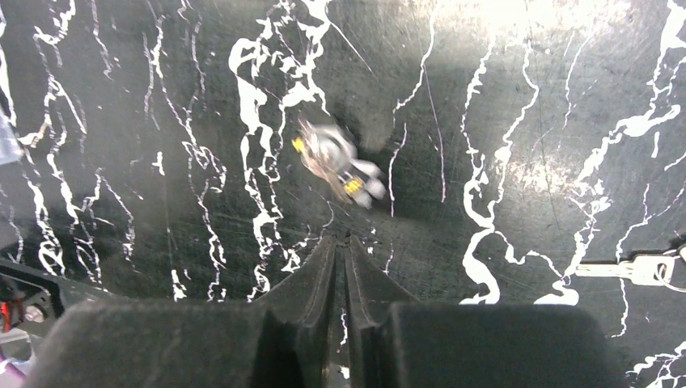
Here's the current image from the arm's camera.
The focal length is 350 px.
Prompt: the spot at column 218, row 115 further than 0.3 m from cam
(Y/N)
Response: N.

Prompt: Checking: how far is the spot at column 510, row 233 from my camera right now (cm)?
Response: Roughly 19.0 cm from the viewpoint.

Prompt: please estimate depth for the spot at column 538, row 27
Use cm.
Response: It's about 15.3 cm away.

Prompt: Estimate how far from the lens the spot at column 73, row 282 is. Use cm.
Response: I'd say 31.4 cm.

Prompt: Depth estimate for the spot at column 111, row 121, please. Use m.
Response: That's 0.236 m.

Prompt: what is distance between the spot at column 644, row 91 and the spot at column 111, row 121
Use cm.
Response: I'd say 30.1 cm.

